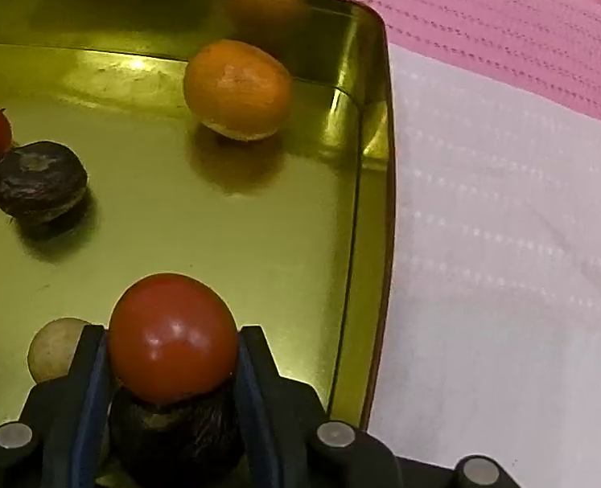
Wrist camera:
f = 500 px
What's the depth to point (80, 56)? I need it in cm. Return JSON.
Answer:
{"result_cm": 20.8}
Between point (9, 416) and point (486, 148), what's closest to the camera? Return JSON.
Answer:
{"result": "point (9, 416)"}
Point (512, 310) is how far from the camera? I need it in cm. Return JSON.
Answer:
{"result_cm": 18.1}
what depth is point (465, 3) at
I need it in cm. Return JSON.
Answer:
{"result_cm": 27.5}
Depth comparison between point (510, 369) and point (458, 200): which is farther? Return JSON.
Answer:
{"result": "point (458, 200)"}
Please estimate how far point (9, 416) lies from point (486, 148). I need it in cm. Return JSON.
Answer:
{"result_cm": 22.2}
Point (458, 200) and point (80, 56): distance? I need it in cm. Return JSON.
Answer:
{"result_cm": 18.4}
